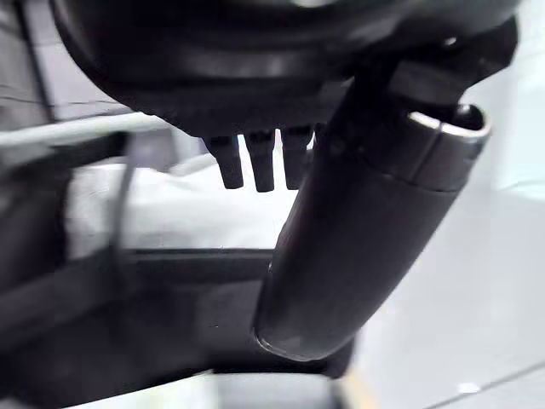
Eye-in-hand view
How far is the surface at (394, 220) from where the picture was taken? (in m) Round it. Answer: 0.06 meters
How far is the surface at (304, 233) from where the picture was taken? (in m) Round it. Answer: 0.07 meters
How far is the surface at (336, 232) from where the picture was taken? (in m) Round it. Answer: 0.06 meters
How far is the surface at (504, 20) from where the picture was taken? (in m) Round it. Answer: 0.04 meters
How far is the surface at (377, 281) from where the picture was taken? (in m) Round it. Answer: 0.07 meters
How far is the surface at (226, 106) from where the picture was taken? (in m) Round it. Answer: 0.06 meters
